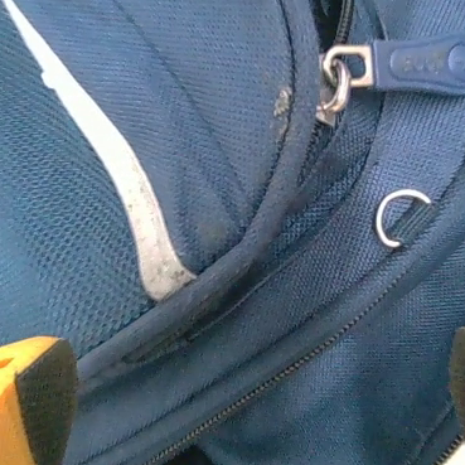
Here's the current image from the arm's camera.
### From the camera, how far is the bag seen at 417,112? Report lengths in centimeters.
Roughly 11.9 cm

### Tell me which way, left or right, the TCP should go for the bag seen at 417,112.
Right

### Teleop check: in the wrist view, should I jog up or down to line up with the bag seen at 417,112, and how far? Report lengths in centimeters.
3.3 cm up

